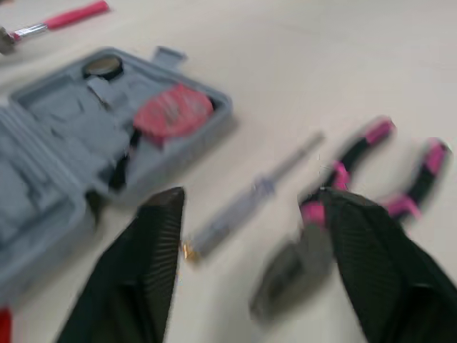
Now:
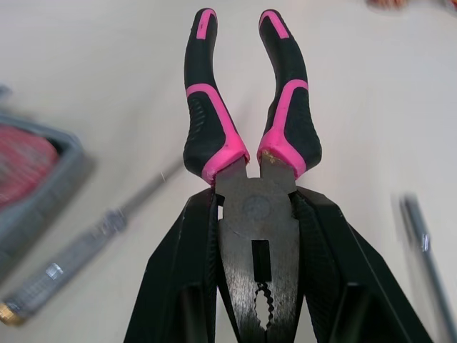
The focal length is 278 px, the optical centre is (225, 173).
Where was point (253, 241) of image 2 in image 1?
moved
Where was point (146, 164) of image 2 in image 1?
[223, 192]
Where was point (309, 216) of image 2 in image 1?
on the gripper
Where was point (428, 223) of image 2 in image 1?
out of view
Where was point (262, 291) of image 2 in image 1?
moved
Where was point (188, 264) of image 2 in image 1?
on the gripper
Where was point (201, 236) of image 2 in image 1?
on the gripper
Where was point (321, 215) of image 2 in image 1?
on the gripper
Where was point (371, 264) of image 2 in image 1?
on the gripper
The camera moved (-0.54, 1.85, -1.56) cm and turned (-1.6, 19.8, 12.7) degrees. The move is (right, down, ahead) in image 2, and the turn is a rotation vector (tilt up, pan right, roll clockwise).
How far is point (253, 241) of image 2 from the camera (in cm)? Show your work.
Same point in image 1: it moved, so can't triangulate
Depth ~ 7.3 cm
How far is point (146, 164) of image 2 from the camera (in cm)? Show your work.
Same point in image 1: (223, 192)
Lens distortion: small
Without the rotation = (223, 192) rotated by (1.6, -19.8, -12.7) degrees = (127, 196)
Shift in y = 196 - 164 = 32 px
Pixels from centre = 196 - 173 = 23 px
Depth = (focal length * move down - pixels from centre * move ahead) / shift = (278 * 1.85 - 23 * (-1.56)) / 32 = (514.3 - (-35.88)) / 32 = 550.18 / 32 = 17.2 cm
